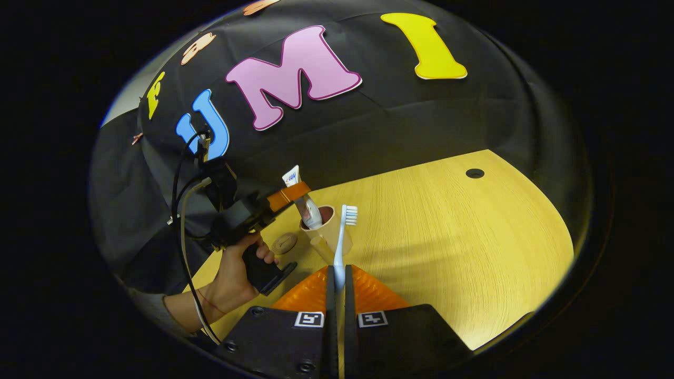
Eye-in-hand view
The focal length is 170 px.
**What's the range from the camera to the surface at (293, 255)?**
38 centimeters

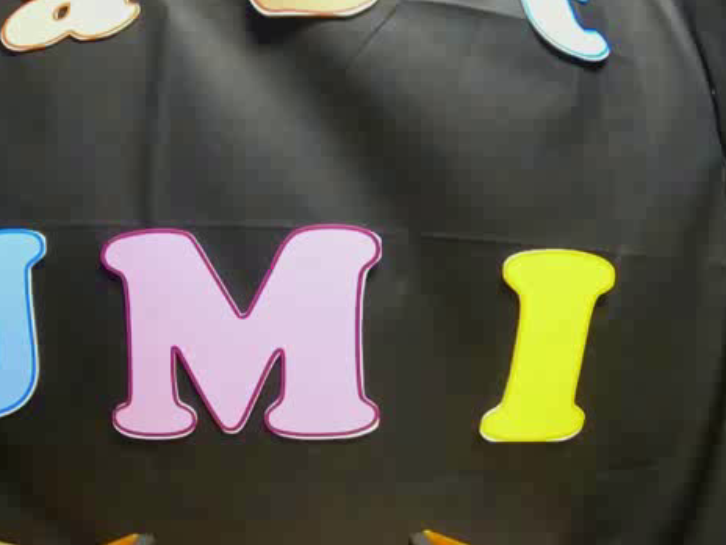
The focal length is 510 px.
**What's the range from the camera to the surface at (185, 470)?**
61 centimeters

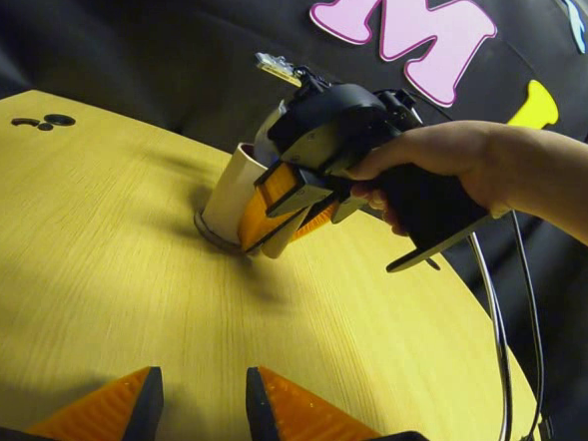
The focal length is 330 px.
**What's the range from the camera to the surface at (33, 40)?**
33 centimeters

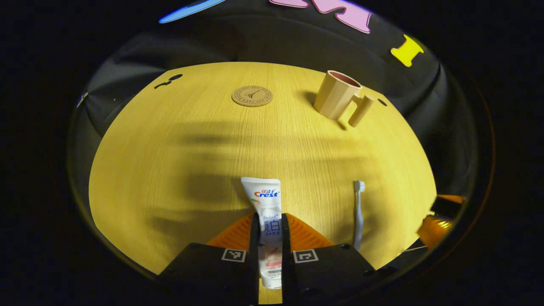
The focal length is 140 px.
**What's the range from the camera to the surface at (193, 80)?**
29 centimeters

